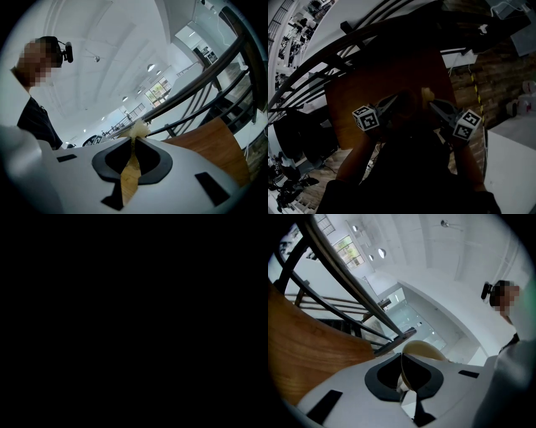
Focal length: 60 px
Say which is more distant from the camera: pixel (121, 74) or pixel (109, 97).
pixel (109, 97)
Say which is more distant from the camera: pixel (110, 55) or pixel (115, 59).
pixel (115, 59)
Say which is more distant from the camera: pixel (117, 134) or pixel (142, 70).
pixel (142, 70)
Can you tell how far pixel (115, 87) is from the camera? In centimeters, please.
505 centimeters
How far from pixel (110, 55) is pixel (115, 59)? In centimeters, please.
44 centimeters
